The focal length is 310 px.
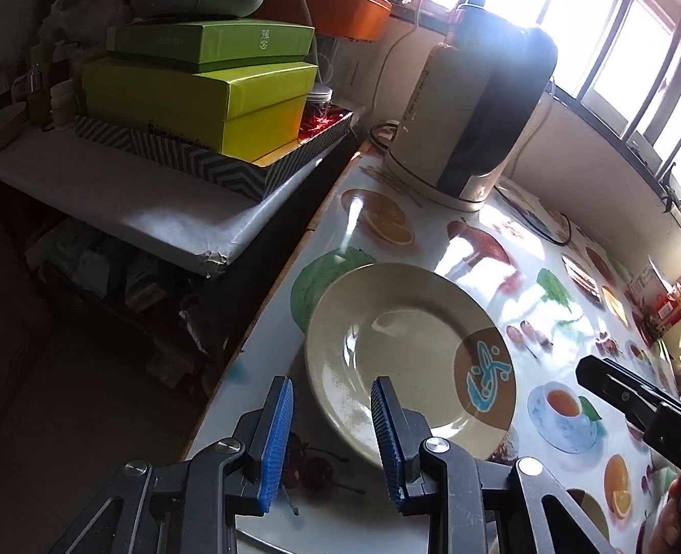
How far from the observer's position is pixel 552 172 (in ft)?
1.684

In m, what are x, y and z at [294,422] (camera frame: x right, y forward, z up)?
(-0.024, 0.154, -0.078)

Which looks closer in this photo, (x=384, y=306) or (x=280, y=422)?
(x=280, y=422)

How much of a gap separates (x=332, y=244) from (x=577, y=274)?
1.260 ft

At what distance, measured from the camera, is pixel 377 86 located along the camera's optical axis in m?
0.508

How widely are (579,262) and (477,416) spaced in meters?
0.415

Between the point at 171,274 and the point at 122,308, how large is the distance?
4.35 inches

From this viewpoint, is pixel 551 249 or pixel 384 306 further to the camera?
pixel 551 249

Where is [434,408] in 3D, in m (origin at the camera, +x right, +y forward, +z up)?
(0.058, 0.172, -0.078)

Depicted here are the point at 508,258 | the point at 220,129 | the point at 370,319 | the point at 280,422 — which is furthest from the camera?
the point at 508,258

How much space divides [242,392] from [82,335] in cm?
86.7

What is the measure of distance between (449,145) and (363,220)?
134 millimetres

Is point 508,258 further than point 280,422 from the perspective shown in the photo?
Yes

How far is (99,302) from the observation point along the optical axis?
1.382 feet

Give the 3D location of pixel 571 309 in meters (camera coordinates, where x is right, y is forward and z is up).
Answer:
(0.284, 0.307, -0.032)

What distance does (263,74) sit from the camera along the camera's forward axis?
0.750 ft

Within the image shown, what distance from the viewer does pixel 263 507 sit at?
60 millimetres

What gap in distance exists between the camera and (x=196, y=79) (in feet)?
0.664

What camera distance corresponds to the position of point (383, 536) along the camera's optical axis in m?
0.122

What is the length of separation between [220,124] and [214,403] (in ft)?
0.700

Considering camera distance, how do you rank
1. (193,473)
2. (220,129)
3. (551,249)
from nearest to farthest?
1. (193,473)
2. (220,129)
3. (551,249)

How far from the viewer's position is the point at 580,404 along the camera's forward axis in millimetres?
216

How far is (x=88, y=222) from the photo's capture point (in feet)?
0.711
